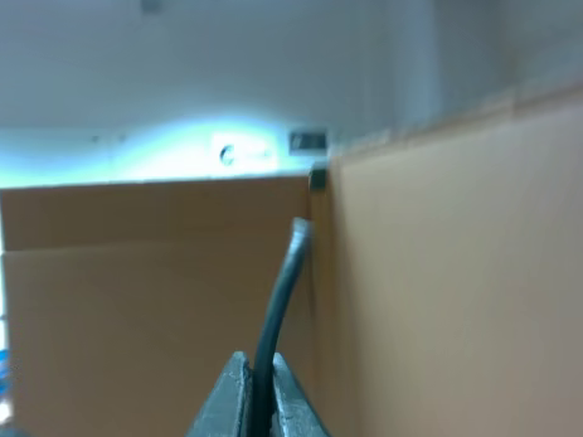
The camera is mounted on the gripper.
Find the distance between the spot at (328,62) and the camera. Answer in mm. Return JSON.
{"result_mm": 2077}
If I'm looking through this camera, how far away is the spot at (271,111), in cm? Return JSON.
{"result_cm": 203}
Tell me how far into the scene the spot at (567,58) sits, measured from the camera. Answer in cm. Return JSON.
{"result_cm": 181}
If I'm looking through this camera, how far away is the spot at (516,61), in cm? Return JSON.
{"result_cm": 202}
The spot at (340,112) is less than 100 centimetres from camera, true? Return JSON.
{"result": false}
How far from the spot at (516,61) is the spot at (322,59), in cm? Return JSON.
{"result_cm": 92}
